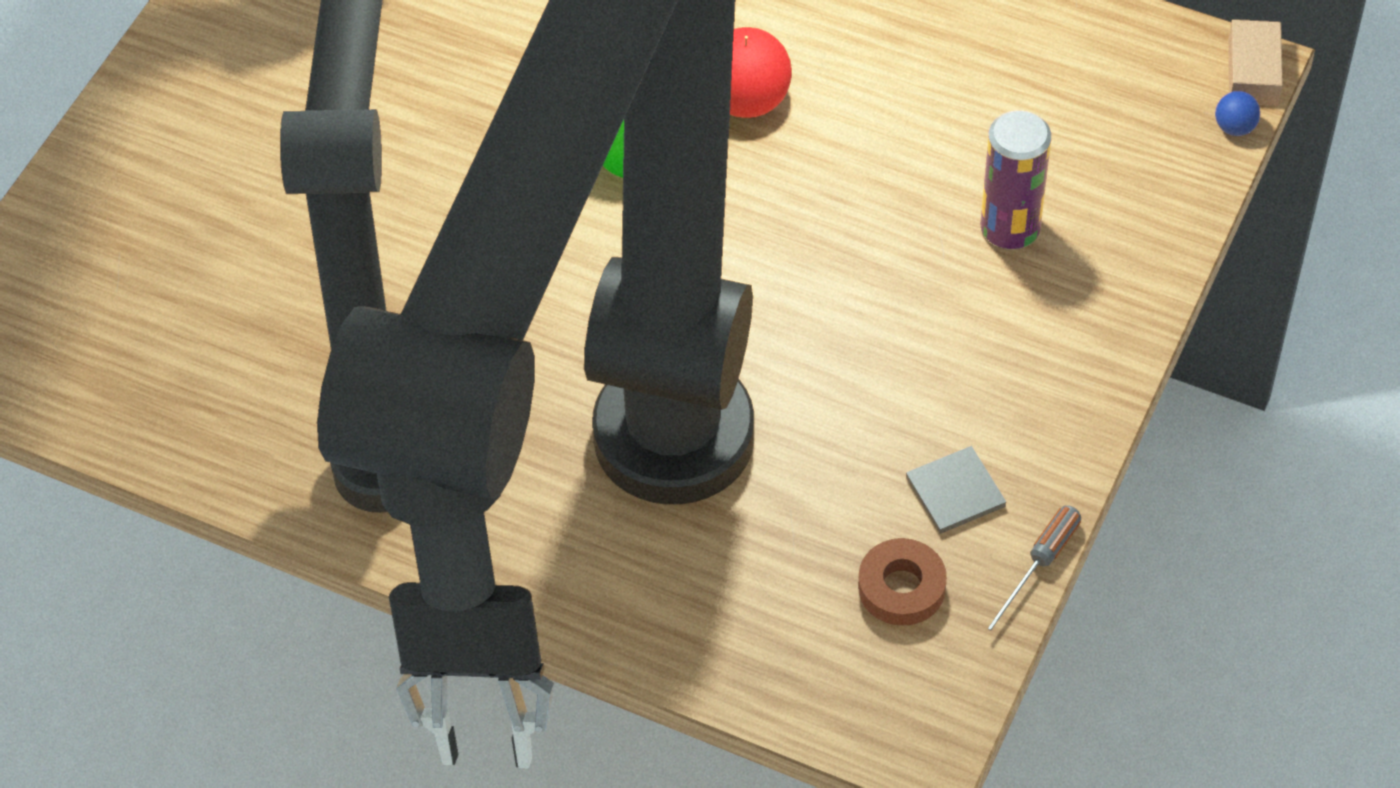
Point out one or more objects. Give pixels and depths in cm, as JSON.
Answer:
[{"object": "ball", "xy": [1237, 113], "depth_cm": 270.5}, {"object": "can", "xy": [1015, 179], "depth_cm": 258.3}]

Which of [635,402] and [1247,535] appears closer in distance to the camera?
[635,402]

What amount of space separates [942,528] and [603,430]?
29.1cm

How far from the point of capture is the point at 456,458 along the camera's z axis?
1904 millimetres

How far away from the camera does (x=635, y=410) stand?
248.4 cm

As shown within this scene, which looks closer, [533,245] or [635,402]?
[533,245]

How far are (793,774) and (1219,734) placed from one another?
101.4cm

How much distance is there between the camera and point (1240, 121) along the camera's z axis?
2707 millimetres

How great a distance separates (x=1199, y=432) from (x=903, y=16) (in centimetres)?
88.6

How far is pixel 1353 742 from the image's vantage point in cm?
328.9

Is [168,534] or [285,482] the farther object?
[168,534]

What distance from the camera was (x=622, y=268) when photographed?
2373 millimetres

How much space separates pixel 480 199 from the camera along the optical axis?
196.5 centimetres

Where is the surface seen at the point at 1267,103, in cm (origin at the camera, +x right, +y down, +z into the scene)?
(51.1, -26.2, 275.2)

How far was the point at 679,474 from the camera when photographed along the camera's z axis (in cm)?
250.4

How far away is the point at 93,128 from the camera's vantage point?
276.7 centimetres

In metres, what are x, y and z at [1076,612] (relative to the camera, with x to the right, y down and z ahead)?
(0.417, 0.242, 3.386)

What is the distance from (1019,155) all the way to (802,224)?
0.740 feet
